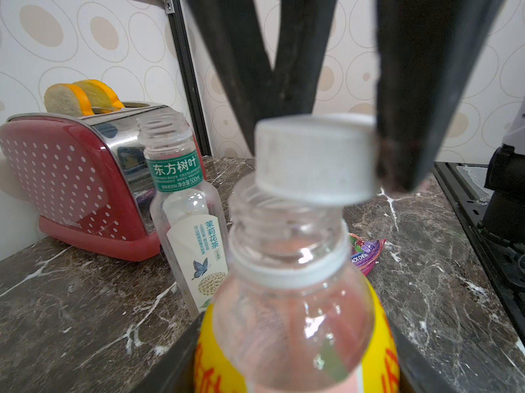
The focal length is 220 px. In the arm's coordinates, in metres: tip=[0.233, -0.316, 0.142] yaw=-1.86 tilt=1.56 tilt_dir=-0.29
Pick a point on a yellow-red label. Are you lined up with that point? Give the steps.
Yellow-red label: pixel (373, 377)
Spot straight below the gripper: (291, 320)
Offset right in the image ≈ 0.023 m
Offset up in the image ≈ -0.031 m
Image right, in the arm's axes = (cos(yaw), sin(yaw)) = (cos(-1.86), sin(-1.86)) = (-0.285, -0.958)
Image up, in the arm's axes = (-sin(yaw), cos(yaw)) = (0.958, -0.285)
Move = offset right × image right + offset up × image up = 0.023 × (-0.285, -0.958) + (-0.031) × (0.958, -0.285) = (-0.036, -0.013) m
Target = tip + move = (0.233, -0.316) + (-0.036, -0.013) = (0.197, -0.329) m
Distance to move = √((-0.036)² + (-0.013)²) = 0.038 m
Lined up (within 0.02 m)? 0.038 ≥ 0.02, so no
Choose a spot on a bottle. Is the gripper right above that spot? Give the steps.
Bottle: pixel (185, 209)
Spot straight below the gripper: (291, 320)
Offset right in the image ≈ -0.093 m
Offset up in the image ≈ 0.105 m
Image right, in the arm's axes = (cos(yaw), sin(yaw)) = (cos(-1.86), sin(-1.86)) = (-0.285, -0.958)
Image up, in the arm's axes = (-sin(yaw), cos(yaw)) = (0.958, -0.285)
Move = offset right × image right + offset up × image up = -0.093 × (-0.285, -0.958) + 0.105 × (0.958, -0.285) = (0.127, 0.059) m
Target = tip + move = (0.233, -0.316) + (0.127, 0.059) = (0.360, -0.257) m
Distance to move = √(0.127² + 0.059²) = 0.140 m
Lined up (within 0.02 m)? 0.140 ≥ 0.02, so no
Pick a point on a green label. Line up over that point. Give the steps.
Green label: pixel (176, 174)
Spot straight below the gripper: (291, 320)
Offset right in the image ≈ -0.093 m
Offset up in the image ≈ 0.110 m
Image right, in the arm's axes = (cos(yaw), sin(yaw)) = (cos(-1.86), sin(-1.86)) = (-0.285, -0.958)
Image up, in the arm's axes = (-sin(yaw), cos(yaw)) = (0.958, -0.285)
Move = offset right × image right + offset up × image up = -0.093 × (-0.285, -0.958) + 0.110 × (0.958, -0.285) = (0.132, 0.058) m
Target = tip + move = (0.233, -0.316) + (0.132, 0.058) = (0.365, -0.258) m
Distance to move = √(0.132² + 0.058²) = 0.144 m
Lined up to begin with (within 0.02 m)? 0.144 ≥ 0.02, so no
